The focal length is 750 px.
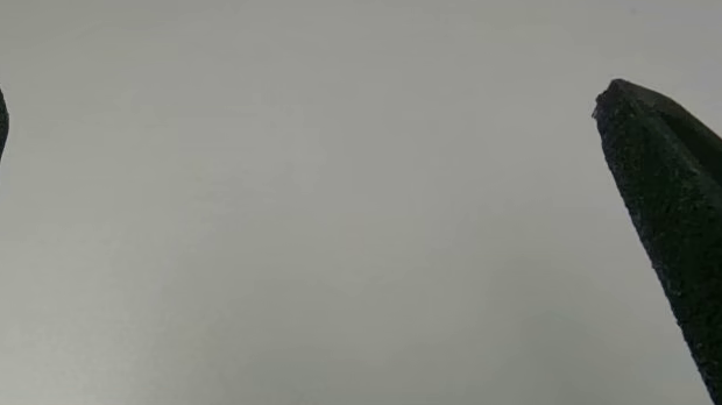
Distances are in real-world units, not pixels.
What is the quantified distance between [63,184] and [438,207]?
0.142 metres

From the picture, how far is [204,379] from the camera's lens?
230 millimetres

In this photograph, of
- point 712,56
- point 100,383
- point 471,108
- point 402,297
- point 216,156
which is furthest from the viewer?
point 712,56

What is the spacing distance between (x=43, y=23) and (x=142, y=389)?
0.210m

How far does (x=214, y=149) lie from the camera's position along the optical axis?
296 mm

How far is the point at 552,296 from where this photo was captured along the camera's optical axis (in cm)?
26.1

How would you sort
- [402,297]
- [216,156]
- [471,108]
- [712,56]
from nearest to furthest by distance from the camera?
[402,297], [216,156], [471,108], [712,56]

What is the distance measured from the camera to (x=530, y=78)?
33.9 centimetres

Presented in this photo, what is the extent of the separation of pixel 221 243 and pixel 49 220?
66 mm

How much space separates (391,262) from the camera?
0.869 feet

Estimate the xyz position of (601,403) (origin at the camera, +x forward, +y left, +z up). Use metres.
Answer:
(0.237, -0.068, -0.057)

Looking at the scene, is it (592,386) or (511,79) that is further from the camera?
(511,79)

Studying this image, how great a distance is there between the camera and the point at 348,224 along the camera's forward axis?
0.905 feet

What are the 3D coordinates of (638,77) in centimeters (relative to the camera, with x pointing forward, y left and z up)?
(34.5, -11.9, 5.6)

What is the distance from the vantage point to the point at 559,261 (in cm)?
27.2

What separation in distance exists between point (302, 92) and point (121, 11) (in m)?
0.112

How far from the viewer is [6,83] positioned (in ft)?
1.031

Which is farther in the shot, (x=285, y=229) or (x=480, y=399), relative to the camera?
(x=285, y=229)

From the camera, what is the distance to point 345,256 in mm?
265

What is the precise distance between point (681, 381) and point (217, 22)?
24.3cm

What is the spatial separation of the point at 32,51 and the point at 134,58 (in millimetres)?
51

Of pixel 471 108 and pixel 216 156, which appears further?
pixel 471 108

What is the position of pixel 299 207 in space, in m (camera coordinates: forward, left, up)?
(0.279, 0.023, -0.001)
